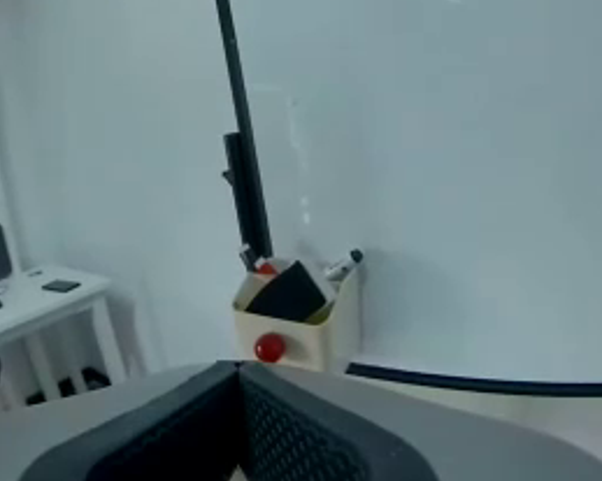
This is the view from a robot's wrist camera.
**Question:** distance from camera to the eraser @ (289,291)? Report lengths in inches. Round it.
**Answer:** 14 inches

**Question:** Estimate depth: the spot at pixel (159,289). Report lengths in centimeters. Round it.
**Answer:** 119 centimeters

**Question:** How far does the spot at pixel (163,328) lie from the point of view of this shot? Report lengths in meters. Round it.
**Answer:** 1.25 meters

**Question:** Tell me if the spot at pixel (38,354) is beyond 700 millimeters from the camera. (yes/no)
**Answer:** yes

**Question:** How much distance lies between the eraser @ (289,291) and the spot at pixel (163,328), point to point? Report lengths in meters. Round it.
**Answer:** 1.06 meters

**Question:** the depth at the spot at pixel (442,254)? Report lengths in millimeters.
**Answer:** 357 millimeters

